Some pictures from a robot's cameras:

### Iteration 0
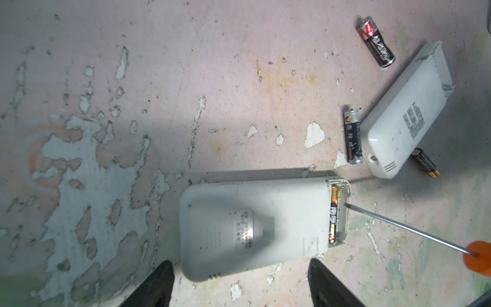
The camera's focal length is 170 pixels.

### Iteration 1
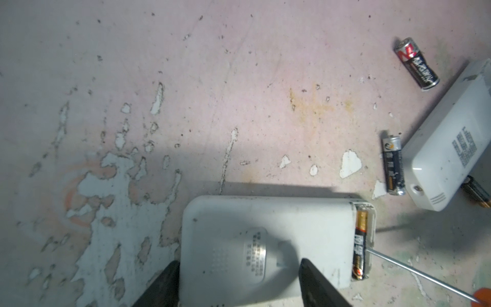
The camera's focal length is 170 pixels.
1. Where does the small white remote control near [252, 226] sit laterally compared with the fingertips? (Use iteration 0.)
Right by 9 millimeters
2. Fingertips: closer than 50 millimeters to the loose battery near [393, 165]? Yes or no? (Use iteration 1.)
No
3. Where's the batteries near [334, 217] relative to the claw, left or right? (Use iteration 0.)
Right
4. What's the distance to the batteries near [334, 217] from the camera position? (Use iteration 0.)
136 millimeters
